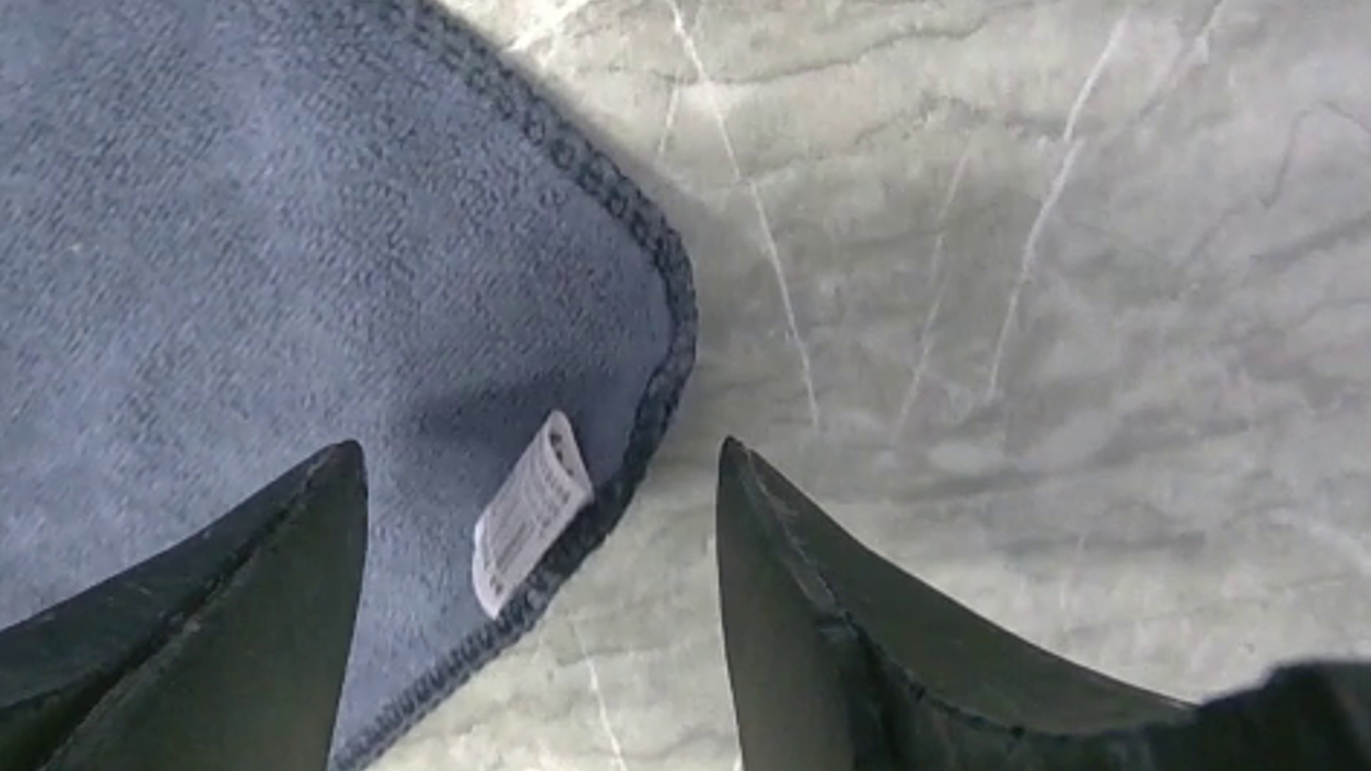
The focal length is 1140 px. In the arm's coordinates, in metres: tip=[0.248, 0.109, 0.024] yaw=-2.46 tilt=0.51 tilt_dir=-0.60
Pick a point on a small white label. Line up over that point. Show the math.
Small white label: pixel (543, 494)
Where the gripper would land: (549, 443)
Error right in the picture ≈ -0.001 m
Error up in the picture ≈ -0.006 m
Picture right, in the arm's axes = (cos(yaw), sin(yaw)) = (cos(-2.46), sin(-2.46)) = (-0.777, -0.630)
Picture up, in the arm's axes = (-sin(yaw), cos(yaw)) = (0.630, -0.777)
Move = error right * picture right + error up * picture up = -0.001 * (-0.777, -0.630) + (-0.006) * (0.630, -0.777) = (-0.003, 0.005) m
Goal = tip + move = (0.248, 0.109) + (-0.003, 0.005) = (0.245, 0.114) m
Length of the move = sqrt((-0.003)^2 + 0.005^2) = 0.006 m
Already lined up (within 0.02 m)? 0.006 < 0.02, so yes
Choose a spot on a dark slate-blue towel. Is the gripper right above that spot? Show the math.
Dark slate-blue towel: pixel (68, 195)
Where the gripper would land: (549, 443)
Error right in the picture ≈ -0.069 m
Error up in the picture ≈ 0.033 m
Picture right, in the arm's axes = (cos(yaw), sin(yaw)) = (cos(-2.46), sin(-2.46)) = (-0.777, -0.630)
Picture up, in the arm's axes = (-sin(yaw), cos(yaw)) = (0.630, -0.777)
Move = error right * picture right + error up * picture up = -0.069 * (-0.777, -0.630) + 0.033 * (0.630, -0.777) = (0.074, 0.018) m
Goal = tip + move = (0.248, 0.109) + (0.074, 0.018) = (0.322, 0.127) m
Length of the move = sqrt(0.074^2 + 0.018^2) = 0.076 m
Lined up (within 0.02 m)? 0.076 >= 0.02, so no
